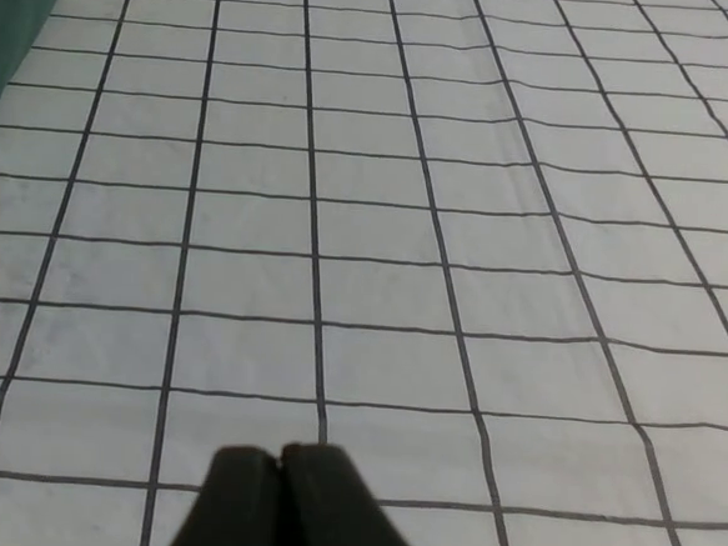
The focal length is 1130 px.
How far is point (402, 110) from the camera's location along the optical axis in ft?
1.696

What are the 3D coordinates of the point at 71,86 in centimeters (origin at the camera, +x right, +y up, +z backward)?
(-13.1, 8.3, -49.5)

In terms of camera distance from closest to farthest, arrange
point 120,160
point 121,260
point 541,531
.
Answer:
point 541,531, point 121,260, point 120,160

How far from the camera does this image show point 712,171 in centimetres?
50.6

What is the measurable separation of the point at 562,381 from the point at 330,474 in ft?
0.886

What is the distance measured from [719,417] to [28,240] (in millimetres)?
236

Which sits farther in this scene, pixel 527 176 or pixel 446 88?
pixel 446 88

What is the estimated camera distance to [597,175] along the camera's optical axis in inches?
19.18

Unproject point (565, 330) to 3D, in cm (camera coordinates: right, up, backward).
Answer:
(6.7, -1.9, -39.3)

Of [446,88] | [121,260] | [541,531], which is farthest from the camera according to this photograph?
[446,88]

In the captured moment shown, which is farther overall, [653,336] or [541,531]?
[653,336]

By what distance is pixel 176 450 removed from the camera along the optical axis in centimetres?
31.9

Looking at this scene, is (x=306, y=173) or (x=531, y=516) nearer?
(x=531, y=516)

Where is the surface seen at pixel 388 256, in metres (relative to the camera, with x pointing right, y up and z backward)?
(0.009, 0.006, -0.415)

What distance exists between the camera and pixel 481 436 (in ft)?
1.126

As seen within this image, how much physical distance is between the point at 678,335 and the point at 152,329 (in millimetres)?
178

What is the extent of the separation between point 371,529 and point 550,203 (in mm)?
378

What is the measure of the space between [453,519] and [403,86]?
27.2 cm

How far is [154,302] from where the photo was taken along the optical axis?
0.372 meters

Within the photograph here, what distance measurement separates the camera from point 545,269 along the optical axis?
423mm

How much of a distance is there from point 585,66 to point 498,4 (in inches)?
3.38

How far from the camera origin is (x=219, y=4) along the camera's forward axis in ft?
1.954

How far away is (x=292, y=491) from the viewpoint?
103 millimetres
